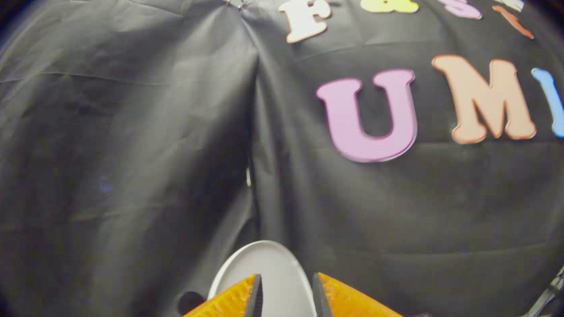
From the viewpoint of this photo, the spot at (326, 48) is 73.3 cm away.
The spot at (464, 141) sits 46.7 cm from the camera.
Weighing the spot at (345, 22) against the spot at (390, 260) for camera distance, the nearer is the spot at (390, 260).
The direct distance between the spot at (213, 196) and the spot at (412, 97) works out to 69.7 cm.
From the viewpoint of this photo, the spot at (412, 97) is 56.5 cm away.
The Euclidean distance from the spot at (390, 260) to the spot at (326, 48) measures 89.2 cm.
The distance between the lens and the spot at (401, 68) is 58.2 cm.
The distance between the lens and the spot at (213, 196) is 60.8 cm.
